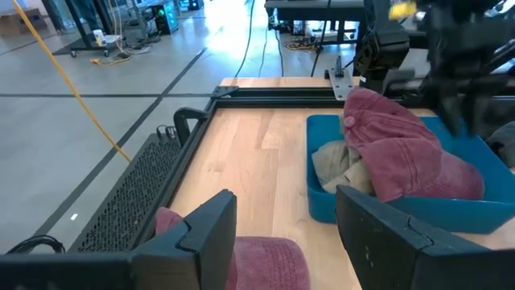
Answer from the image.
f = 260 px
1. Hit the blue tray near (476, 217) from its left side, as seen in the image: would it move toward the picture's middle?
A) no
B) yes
A
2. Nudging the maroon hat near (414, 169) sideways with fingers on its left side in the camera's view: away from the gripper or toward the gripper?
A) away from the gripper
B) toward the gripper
A
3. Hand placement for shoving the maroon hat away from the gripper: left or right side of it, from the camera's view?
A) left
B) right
A
